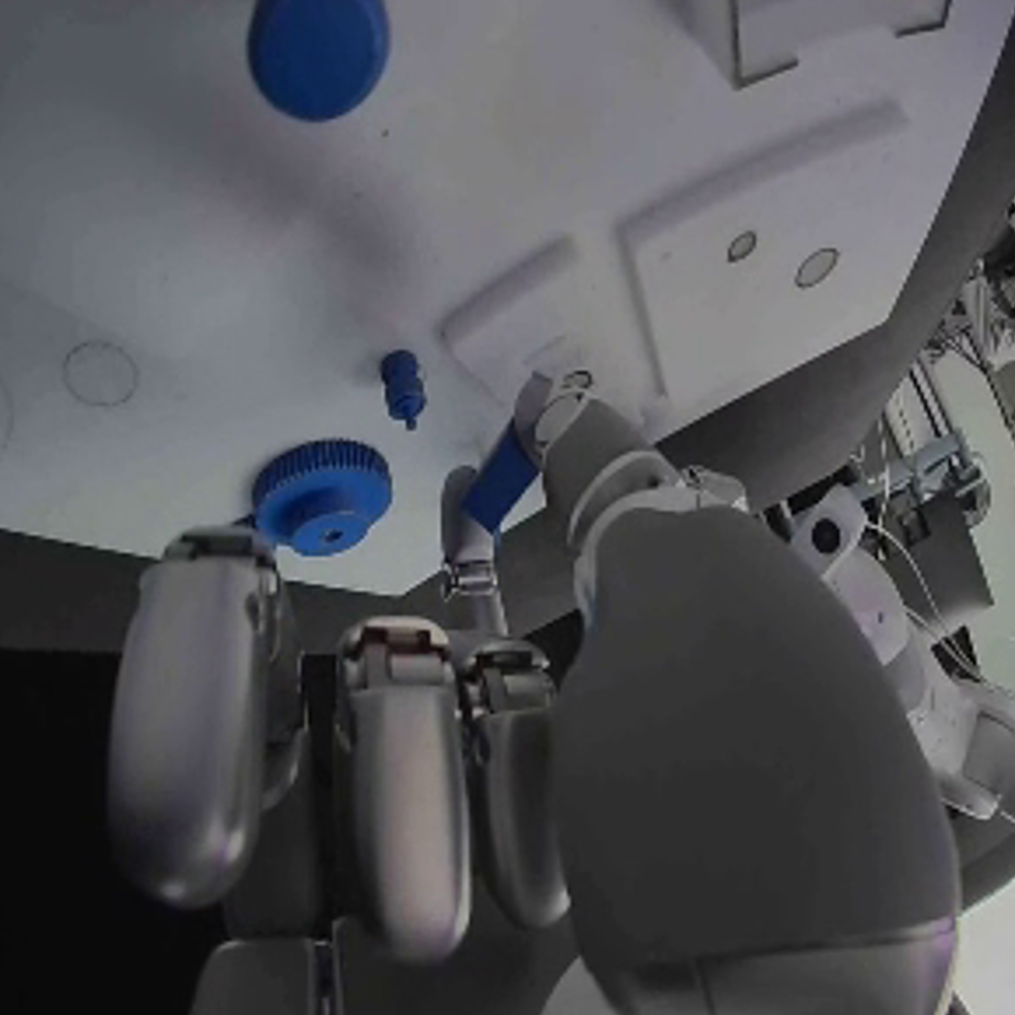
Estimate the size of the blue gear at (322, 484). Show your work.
Real size ≈ 4.4 cm
Edge pixels: (322, 442), (322, 554)
Size in pixels = 554 − 442 = 112 px
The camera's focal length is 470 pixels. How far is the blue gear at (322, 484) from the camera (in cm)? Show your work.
Distance = focal length × real size ÷ size in pixels = 470 × 4.4 ÷ 112 = 18.5 cm
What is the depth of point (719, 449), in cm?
36.8
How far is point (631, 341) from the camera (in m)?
0.195
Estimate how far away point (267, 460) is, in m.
0.160
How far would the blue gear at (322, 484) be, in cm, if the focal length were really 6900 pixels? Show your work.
Distance = focal length × real size ÷ size in pixels = 6900 × 4.4 ÷ 112 = 271.1 cm
